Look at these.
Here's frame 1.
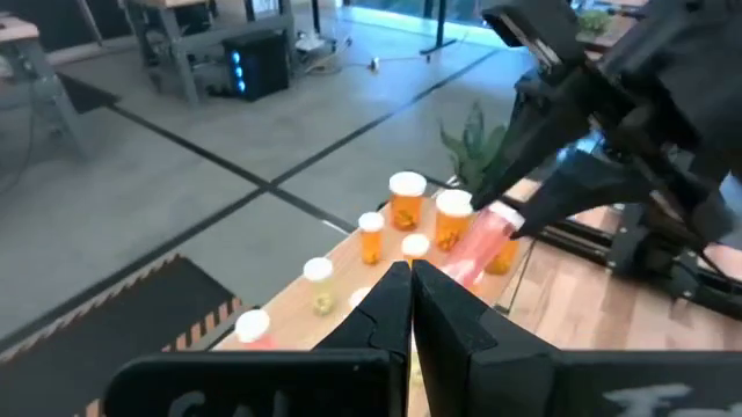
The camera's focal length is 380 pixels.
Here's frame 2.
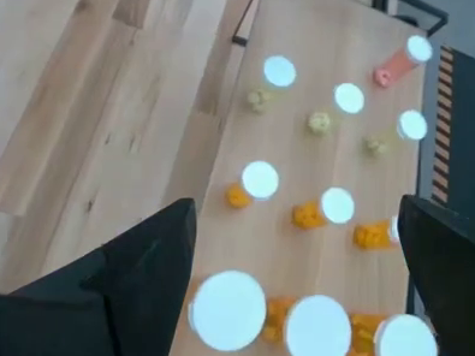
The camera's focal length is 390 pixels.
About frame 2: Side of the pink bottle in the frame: right.
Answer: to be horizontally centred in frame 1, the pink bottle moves left.
